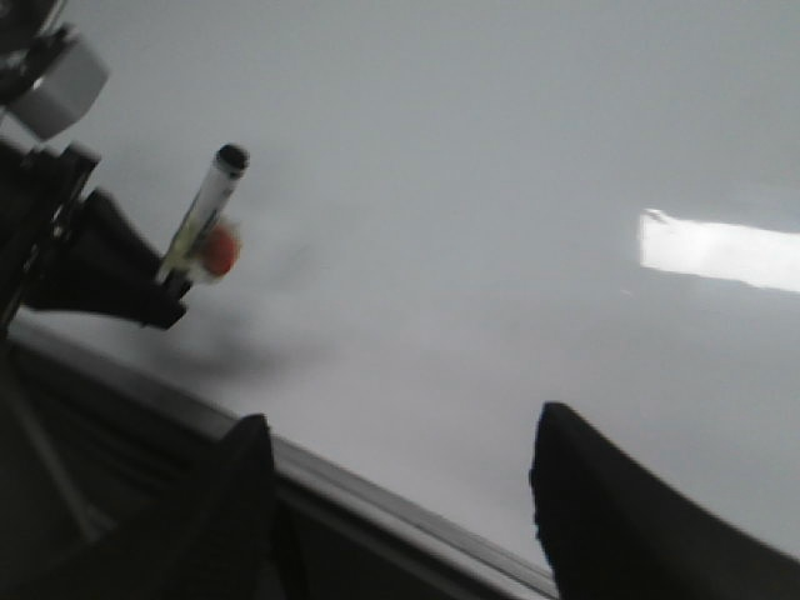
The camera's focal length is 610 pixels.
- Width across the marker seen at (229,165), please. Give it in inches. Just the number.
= 0.6
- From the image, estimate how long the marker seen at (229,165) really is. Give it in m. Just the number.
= 0.082
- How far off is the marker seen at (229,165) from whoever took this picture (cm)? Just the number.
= 31.1
